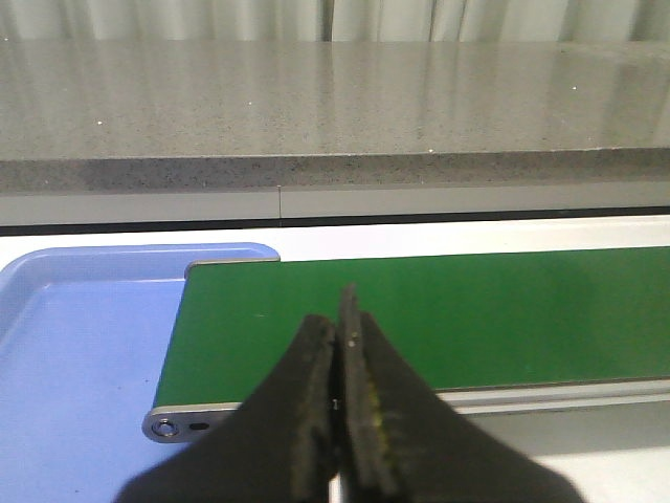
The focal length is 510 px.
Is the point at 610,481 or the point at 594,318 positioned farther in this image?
the point at 594,318

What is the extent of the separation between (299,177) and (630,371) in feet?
1.22

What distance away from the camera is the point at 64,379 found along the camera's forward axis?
0.41 m

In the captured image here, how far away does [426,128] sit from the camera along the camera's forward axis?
24.82 inches

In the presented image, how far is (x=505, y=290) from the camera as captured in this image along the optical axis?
0.41m

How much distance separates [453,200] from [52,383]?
1.460 ft

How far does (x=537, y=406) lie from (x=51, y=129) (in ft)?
1.99

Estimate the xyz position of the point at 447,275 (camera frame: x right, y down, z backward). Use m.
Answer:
(0.093, 0.039, -0.427)

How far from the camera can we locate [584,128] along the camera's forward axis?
2.051ft

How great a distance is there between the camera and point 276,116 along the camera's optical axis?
67.4cm

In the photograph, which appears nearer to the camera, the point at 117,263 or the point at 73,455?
the point at 73,455

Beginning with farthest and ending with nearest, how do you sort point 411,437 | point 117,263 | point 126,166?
point 126,166
point 117,263
point 411,437

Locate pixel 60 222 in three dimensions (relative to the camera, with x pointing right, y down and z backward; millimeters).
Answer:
(-319, -6, -598)

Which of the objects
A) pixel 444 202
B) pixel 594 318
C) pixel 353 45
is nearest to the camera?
pixel 594 318

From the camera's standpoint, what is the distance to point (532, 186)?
0.61m

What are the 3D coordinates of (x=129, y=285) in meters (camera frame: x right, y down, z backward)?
(-0.207, 0.057, -0.516)

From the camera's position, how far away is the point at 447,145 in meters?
0.58

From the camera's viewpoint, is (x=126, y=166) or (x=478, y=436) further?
(x=126, y=166)

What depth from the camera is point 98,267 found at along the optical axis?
517mm

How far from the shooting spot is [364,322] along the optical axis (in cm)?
10.8

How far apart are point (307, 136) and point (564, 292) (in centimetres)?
34.1

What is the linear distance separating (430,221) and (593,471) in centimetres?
33.2

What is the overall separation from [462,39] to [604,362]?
0.87m
